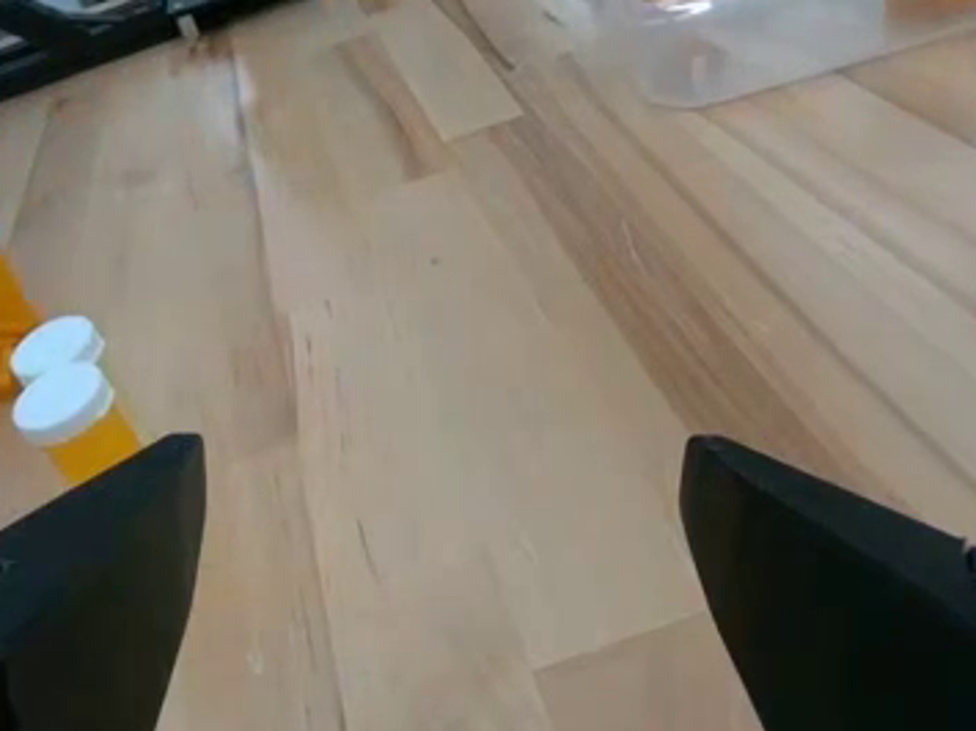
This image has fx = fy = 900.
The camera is 197 mm above the work surface.
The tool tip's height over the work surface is 116 mm.
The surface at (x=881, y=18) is 17 mm above the work surface.
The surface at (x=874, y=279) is 0 mm above the work surface.
